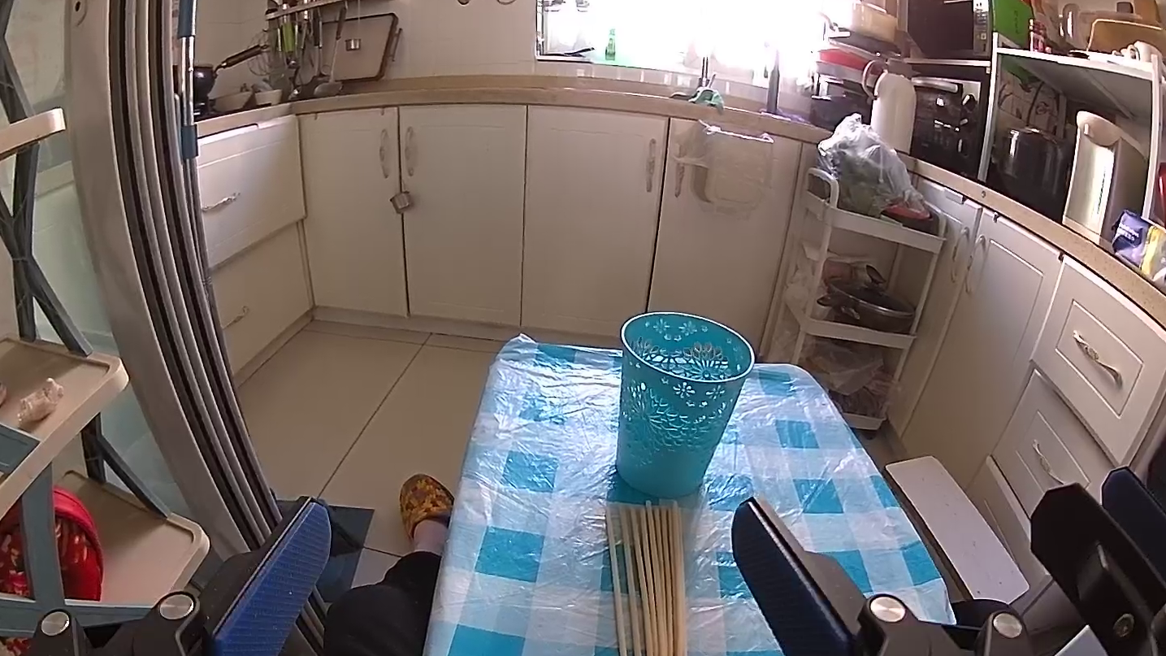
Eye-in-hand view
Distance from camera: which is greater, the pale chopstick located at (610, 520) or the white rack located at (822, 208)? -> the white rack
Depth reading at the teal perforated utensil basket? -> 414 mm
Along whichever side is longest, how long is the teal perforated utensil basket? -> 190 mm
Let me check the distance from the teal perforated utensil basket located at (682, 388) to the white rack located at (822, 208). -> 874 mm
